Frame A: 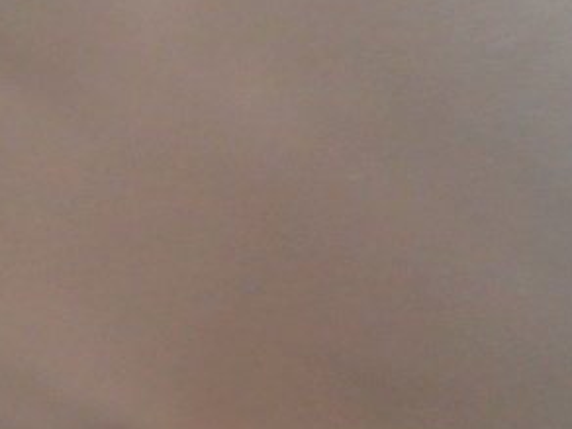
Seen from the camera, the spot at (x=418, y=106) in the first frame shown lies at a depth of 324 mm.
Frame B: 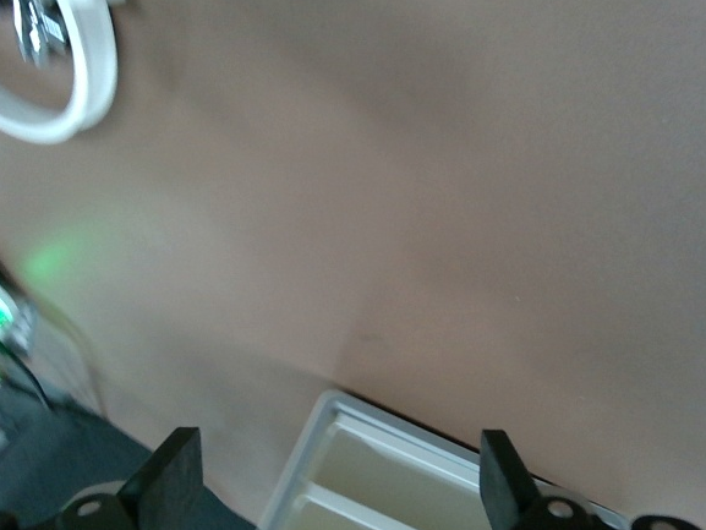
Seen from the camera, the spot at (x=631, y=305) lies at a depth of 266 mm.
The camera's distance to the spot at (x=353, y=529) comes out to 356 mm.
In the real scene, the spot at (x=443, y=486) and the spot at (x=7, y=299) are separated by 494 mm, point to point.
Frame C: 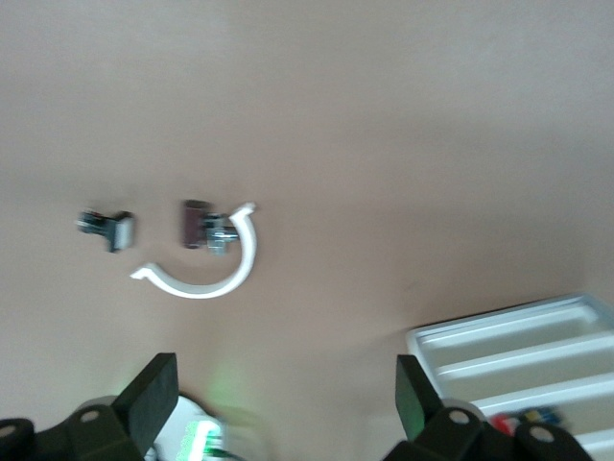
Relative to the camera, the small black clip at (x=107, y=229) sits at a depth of 482 mm.
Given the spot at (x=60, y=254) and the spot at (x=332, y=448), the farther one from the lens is the spot at (x=332, y=448).
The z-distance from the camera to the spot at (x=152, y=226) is 513 mm.
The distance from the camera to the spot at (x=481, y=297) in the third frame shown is 577 mm.
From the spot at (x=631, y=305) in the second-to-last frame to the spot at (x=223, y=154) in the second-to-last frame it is 266 mm.
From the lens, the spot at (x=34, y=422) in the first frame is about 392 mm away.
